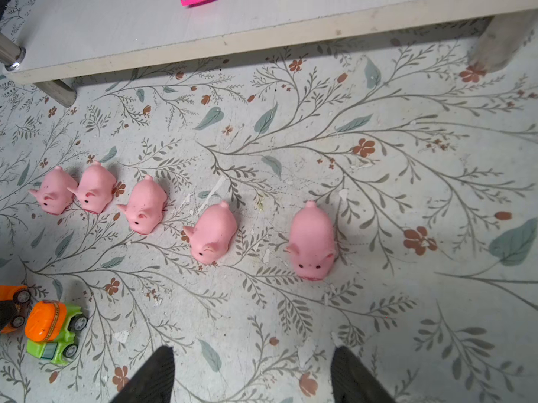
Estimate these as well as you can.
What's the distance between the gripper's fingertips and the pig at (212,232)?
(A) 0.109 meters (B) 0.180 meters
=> (A) 0.109 meters
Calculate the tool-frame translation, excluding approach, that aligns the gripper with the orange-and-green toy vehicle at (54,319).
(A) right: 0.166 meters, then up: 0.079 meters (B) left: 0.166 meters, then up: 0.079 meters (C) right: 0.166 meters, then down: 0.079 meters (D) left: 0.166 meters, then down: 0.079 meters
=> (D) left: 0.166 meters, then down: 0.079 meters
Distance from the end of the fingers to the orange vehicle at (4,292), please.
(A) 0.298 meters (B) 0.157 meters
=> (A) 0.298 meters
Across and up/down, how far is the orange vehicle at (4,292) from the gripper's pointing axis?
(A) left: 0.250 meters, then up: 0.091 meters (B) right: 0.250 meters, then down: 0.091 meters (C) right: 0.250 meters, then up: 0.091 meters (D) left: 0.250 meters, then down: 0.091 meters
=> (D) left: 0.250 meters, then down: 0.091 meters
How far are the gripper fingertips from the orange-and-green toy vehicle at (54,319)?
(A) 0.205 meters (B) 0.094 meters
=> (A) 0.205 meters
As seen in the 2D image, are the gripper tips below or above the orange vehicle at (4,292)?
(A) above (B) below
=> (B) below
